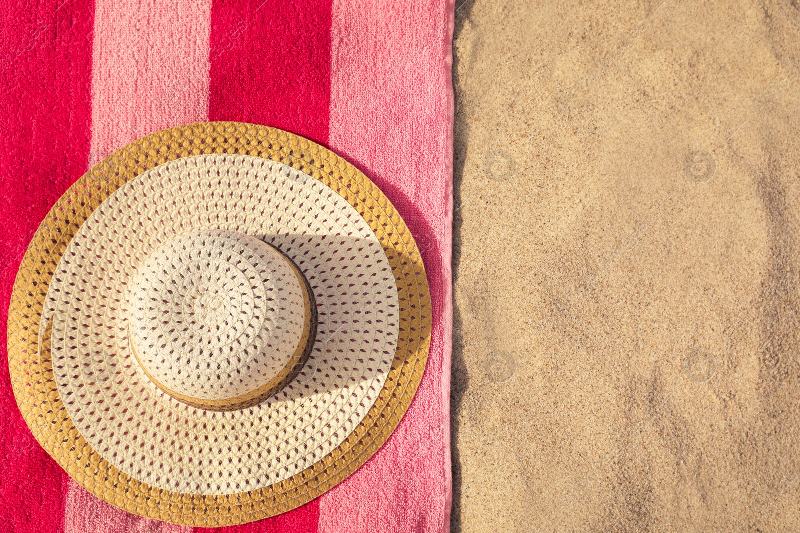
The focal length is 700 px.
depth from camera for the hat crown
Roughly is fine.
64 centimeters.
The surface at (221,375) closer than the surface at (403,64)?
Yes.
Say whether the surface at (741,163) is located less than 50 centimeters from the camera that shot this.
No.
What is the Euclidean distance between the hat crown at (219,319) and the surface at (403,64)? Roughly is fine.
37 centimeters.
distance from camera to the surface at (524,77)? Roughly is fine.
81 centimeters.
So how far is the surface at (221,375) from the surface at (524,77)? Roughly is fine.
48 centimeters.
